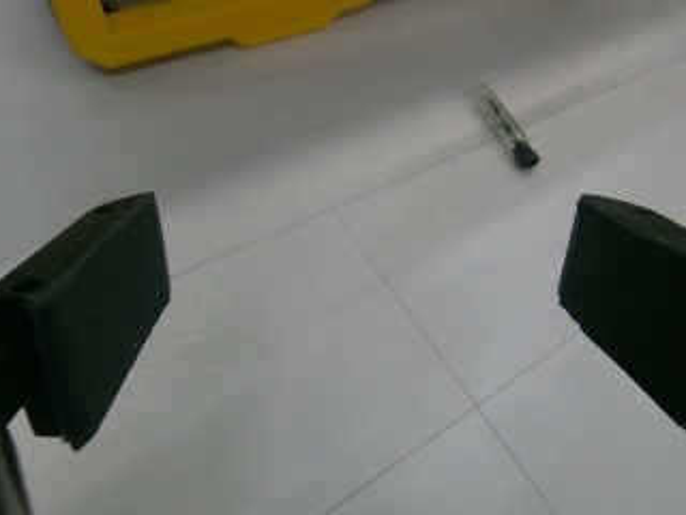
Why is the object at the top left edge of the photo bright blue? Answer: The object at the top left edge is yellow, not blue.
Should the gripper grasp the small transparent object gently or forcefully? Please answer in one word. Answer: Gently
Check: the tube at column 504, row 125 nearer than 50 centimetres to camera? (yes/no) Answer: yes
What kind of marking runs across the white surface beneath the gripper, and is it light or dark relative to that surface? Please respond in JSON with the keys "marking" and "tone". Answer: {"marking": "thin intersecting lines", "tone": "dark"}
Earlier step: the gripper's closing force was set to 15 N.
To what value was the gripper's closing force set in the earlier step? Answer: 15 N
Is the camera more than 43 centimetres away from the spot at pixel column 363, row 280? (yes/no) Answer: no
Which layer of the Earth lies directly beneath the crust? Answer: The mantle
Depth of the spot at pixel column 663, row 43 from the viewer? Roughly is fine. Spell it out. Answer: twenty-nine centimetres
